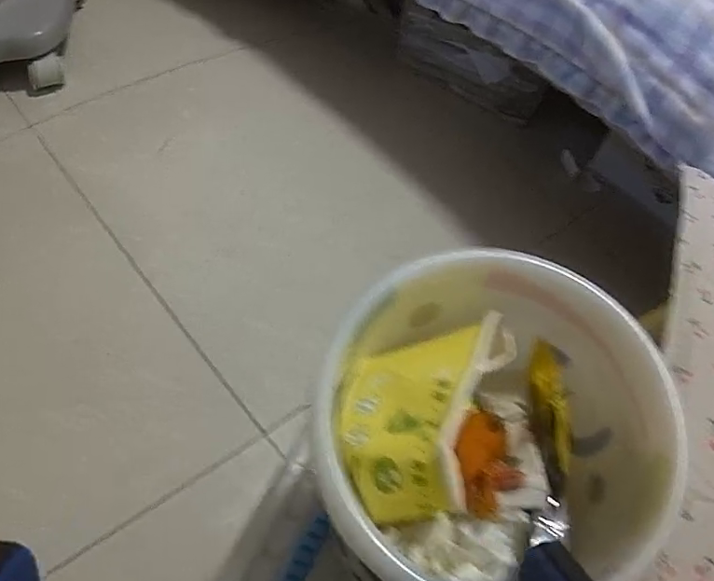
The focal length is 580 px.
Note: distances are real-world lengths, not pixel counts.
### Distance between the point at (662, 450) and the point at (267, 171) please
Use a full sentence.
The point at (662, 450) and the point at (267, 171) sit about 0.619 meters from each other.

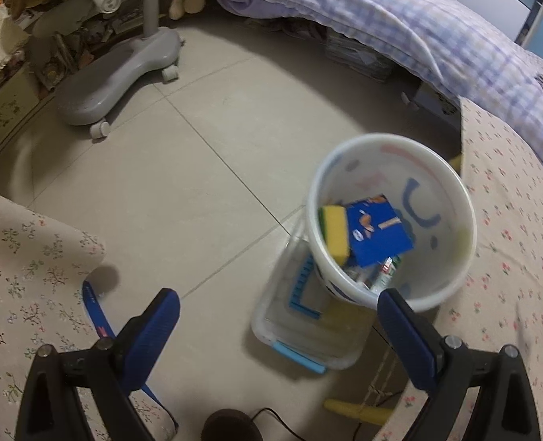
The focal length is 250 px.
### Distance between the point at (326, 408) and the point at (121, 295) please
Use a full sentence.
The point at (326, 408) and the point at (121, 295) sit about 0.500 meters from each other.

